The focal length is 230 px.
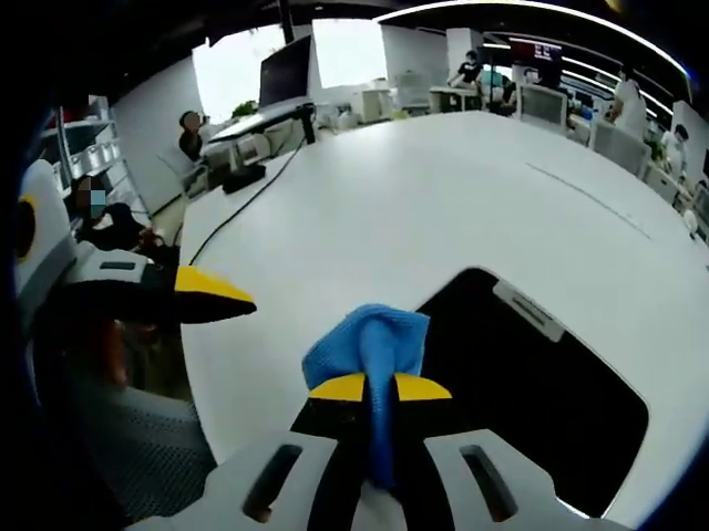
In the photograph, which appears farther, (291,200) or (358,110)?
(358,110)

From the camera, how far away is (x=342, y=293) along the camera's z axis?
0.183m

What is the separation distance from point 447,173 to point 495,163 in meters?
0.120

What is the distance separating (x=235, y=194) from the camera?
1.235 ft

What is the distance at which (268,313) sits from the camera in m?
0.177

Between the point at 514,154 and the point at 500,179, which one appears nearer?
the point at 500,179

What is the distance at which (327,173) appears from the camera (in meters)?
0.363

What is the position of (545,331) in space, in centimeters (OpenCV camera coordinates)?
(12.5, 4.3, 12.7)

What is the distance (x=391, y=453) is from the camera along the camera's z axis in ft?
0.239

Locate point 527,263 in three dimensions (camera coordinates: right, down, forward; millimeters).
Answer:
(145, -7, 178)

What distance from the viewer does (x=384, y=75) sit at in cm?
381.8

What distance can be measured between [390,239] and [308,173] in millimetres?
247

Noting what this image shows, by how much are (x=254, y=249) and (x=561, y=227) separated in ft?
1.189

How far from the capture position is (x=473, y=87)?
282.2cm

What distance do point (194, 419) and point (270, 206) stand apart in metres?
0.286

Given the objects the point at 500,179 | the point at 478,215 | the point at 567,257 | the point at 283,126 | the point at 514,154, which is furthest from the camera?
the point at 283,126

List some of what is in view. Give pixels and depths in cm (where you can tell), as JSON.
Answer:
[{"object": "blue cleaning cloth", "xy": [371, 343], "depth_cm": 12.0}, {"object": "mirror", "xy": [532, 387]}, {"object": "white table", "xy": [443, 199], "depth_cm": 26.1}]

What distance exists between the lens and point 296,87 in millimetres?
513
